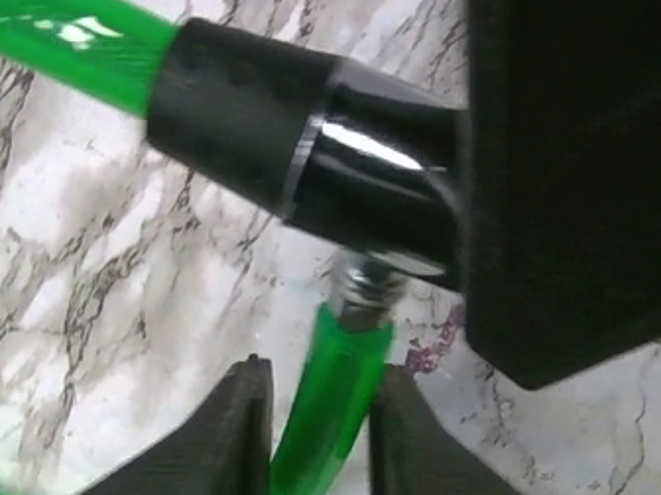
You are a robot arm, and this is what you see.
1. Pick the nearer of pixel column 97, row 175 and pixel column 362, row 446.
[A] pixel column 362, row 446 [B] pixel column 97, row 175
A
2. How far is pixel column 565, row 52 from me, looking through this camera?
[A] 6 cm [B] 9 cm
A
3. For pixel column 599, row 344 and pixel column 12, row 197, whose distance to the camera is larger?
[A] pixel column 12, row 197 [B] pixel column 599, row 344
A
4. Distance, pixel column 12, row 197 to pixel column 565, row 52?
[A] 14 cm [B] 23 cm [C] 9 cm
B
